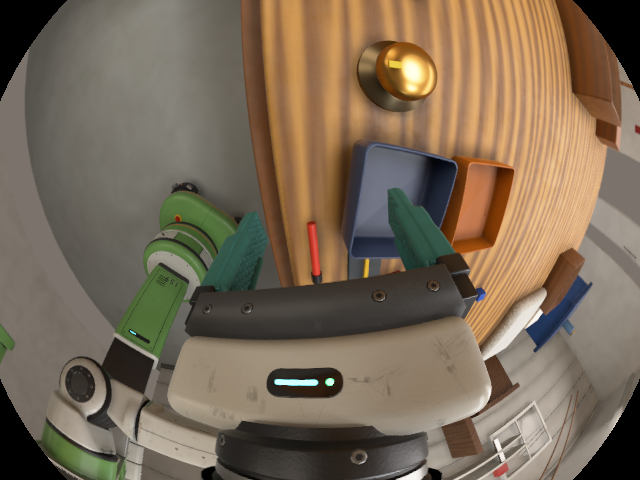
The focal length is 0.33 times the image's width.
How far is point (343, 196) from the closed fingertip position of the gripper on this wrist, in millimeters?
207

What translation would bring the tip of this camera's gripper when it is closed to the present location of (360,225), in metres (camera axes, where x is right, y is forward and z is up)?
(0.071, 0.222, 0.008)

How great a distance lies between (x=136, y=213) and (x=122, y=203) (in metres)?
0.16

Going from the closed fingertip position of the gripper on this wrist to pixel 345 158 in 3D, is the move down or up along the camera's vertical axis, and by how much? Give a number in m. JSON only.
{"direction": "up", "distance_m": 0.111}

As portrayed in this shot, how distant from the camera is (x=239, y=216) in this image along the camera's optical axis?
4.126 ft

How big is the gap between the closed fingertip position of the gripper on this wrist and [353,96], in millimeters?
232

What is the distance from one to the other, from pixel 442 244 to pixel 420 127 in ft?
1.01

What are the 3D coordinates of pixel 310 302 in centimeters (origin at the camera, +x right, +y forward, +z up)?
(-0.3, 6.3, -1.9)

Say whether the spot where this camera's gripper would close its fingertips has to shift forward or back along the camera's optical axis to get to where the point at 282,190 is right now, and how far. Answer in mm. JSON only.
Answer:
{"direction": "forward", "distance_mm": 181}

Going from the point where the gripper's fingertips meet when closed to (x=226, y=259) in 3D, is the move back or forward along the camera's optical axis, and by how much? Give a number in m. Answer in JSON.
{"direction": "back", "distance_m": 0.045}

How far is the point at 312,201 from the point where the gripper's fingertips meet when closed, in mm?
201

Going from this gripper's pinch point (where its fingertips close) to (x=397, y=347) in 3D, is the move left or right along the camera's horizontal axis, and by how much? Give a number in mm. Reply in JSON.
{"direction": "right", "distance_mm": 17}

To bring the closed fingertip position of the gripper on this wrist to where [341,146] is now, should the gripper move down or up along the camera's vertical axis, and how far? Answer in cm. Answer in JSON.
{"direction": "up", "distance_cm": 12.8}

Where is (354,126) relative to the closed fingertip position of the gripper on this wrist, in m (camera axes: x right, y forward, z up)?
(0.050, 0.136, 0.157)

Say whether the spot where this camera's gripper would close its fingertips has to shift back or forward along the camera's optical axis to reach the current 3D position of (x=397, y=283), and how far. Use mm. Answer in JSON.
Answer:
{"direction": "back", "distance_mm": 90}

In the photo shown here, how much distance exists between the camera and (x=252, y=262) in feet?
0.43

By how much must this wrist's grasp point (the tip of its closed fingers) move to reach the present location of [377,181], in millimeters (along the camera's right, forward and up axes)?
(94, 181, 80)

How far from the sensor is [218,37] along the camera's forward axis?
0.67 m

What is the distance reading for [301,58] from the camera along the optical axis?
22.4 centimetres

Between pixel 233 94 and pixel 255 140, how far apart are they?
89.4cm
